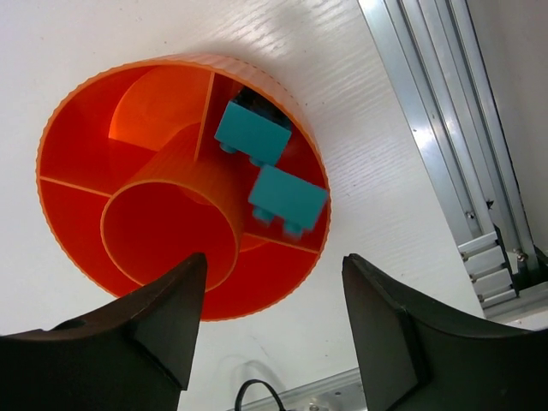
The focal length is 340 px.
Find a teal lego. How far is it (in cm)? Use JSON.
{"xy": [280, 194], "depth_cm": 15.8}
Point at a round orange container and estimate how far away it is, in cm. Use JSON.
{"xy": [143, 120], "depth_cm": 22.0}
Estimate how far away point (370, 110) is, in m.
0.235
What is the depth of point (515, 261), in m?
0.332
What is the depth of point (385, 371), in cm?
9.1
